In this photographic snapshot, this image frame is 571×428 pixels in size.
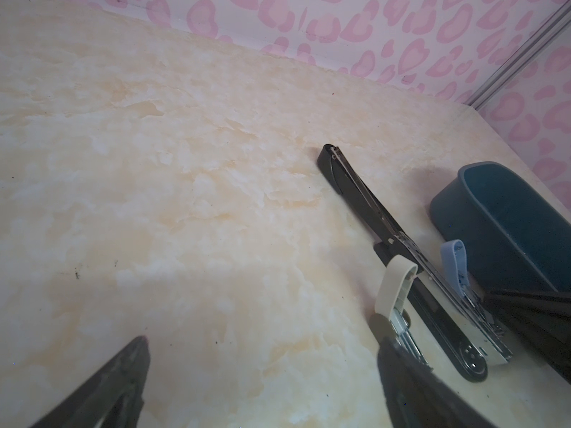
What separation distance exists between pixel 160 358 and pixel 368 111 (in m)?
0.51

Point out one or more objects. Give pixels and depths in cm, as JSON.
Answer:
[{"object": "bare table", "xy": [113, 186], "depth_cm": 21.6}]

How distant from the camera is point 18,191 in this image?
18.1cm

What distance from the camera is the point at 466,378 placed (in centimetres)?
25.5

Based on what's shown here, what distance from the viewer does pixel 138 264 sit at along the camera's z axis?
0.19 metres

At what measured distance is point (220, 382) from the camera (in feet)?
0.57

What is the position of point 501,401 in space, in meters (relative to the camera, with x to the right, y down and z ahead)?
(0.211, 0.172, 0.260)

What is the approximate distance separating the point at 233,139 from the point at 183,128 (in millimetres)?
63

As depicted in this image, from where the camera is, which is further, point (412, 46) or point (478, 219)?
point (412, 46)

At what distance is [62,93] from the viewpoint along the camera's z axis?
24.7 centimetres

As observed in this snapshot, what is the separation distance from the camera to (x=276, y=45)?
507mm

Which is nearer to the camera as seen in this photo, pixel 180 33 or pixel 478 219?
pixel 478 219

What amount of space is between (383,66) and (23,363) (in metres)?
0.76

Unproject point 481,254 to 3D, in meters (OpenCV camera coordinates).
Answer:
(0.248, 0.049, 0.335)

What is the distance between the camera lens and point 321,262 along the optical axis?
0.26 metres

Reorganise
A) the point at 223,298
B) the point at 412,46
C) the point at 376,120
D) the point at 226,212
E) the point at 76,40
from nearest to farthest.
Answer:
the point at 223,298
the point at 226,212
the point at 76,40
the point at 376,120
the point at 412,46

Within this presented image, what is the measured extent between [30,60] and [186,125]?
192 mm

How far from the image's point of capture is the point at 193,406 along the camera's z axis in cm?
15.9
